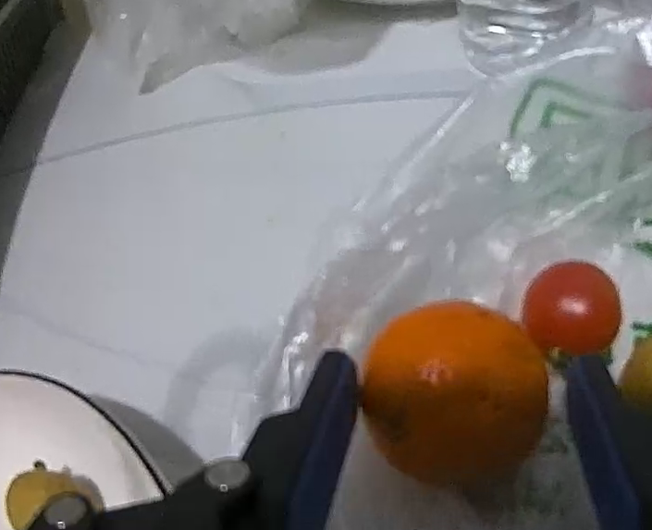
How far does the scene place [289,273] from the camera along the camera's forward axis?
0.20m

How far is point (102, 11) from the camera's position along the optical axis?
0.889 feet

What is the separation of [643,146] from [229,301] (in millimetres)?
149

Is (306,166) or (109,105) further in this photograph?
(109,105)

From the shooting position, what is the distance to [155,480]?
12.6 cm

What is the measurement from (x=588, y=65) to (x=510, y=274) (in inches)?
2.75

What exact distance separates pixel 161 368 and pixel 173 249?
55 millimetres

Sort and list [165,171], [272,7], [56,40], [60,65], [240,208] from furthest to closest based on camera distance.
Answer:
[56,40] → [60,65] → [272,7] → [165,171] → [240,208]

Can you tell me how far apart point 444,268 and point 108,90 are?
0.919 feet

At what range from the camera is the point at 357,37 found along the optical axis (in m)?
0.30

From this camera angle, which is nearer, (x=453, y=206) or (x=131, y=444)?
(x=131, y=444)

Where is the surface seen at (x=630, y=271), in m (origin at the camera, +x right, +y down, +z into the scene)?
(0.095, 0.003, 0.160)

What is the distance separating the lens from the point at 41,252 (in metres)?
0.25

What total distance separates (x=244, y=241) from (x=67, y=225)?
0.349 feet

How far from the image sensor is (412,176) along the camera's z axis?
0.16 meters

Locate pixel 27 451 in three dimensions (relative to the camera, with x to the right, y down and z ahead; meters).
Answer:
(-0.099, 0.060, 0.159)

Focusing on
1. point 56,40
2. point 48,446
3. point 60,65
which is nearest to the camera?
point 48,446

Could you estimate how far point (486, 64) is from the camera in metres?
0.25

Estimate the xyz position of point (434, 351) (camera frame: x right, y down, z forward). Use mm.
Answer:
(22, 18, 114)

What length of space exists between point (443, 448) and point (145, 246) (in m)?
0.16

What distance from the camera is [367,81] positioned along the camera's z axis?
267 mm

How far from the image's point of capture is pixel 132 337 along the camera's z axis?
201mm

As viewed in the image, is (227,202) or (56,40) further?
(56,40)
